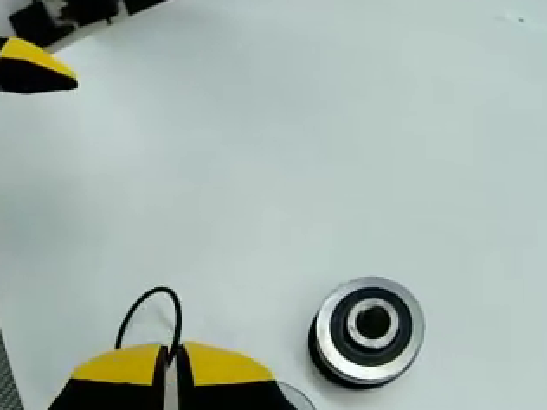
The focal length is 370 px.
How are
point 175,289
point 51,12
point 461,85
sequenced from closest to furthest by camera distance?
point 175,289 < point 461,85 < point 51,12

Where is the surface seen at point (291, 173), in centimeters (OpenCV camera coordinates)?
(1.1, -1.7, 21.0)

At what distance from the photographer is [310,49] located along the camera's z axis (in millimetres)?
321

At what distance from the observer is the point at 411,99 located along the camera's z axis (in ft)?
0.828

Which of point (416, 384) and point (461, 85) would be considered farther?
point (461, 85)

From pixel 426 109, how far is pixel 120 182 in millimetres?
217

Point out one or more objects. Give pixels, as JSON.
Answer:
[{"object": "ring", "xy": [130, 312]}]

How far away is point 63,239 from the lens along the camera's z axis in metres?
0.186

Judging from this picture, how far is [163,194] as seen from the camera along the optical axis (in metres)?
0.207

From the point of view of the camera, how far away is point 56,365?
13.4 cm

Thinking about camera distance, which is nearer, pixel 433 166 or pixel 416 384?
pixel 416 384

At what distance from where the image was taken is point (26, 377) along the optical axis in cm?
12.8

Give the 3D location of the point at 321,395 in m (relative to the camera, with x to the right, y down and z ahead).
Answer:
(0.022, 0.073, 0.128)

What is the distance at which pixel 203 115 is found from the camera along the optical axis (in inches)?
10.28

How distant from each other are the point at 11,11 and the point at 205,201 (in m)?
3.836

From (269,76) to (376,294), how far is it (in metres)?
0.213

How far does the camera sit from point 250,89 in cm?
27.9

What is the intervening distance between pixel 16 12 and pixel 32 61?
3.767m
